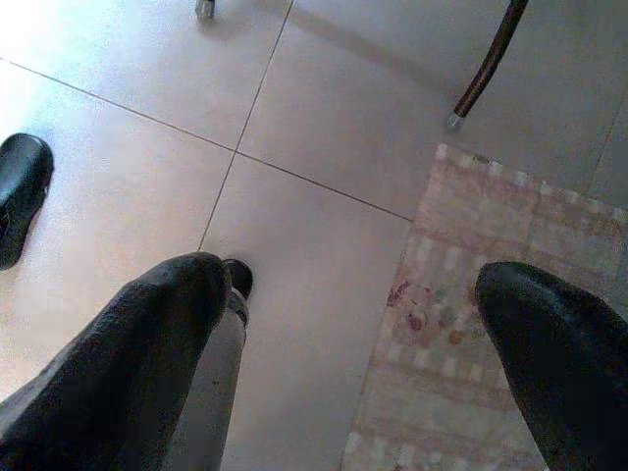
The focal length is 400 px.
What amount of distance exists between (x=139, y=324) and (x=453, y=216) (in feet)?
2.14

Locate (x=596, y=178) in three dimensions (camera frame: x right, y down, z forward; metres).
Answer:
(0.504, -0.098, 0.694)

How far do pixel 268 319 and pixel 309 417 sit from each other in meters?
0.18

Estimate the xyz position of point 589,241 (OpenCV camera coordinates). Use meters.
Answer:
(0.493, 0.016, 0.698)

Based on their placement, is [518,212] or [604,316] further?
[518,212]

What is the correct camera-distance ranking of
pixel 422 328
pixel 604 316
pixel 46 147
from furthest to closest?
pixel 422 328, pixel 46 147, pixel 604 316

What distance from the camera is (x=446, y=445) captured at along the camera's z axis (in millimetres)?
679

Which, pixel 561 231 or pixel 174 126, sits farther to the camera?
pixel 561 231

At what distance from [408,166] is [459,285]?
0.719ft

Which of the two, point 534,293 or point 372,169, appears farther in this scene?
point 372,169

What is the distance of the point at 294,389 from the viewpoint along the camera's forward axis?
25.05 inches

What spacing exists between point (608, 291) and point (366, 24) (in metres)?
0.63

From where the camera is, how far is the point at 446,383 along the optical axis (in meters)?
0.67

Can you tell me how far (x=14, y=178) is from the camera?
549 millimetres

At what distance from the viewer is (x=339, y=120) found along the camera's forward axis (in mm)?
622

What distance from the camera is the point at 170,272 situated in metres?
0.08

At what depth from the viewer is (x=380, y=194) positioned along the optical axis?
2.100 feet

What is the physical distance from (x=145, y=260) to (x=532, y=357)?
0.59m

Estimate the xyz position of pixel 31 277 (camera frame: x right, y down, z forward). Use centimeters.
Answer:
(-41.3, 6.5, 57.3)

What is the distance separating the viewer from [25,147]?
560 millimetres

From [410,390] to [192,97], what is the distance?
588mm

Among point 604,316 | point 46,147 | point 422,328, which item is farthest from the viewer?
point 422,328

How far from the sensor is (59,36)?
1.846ft
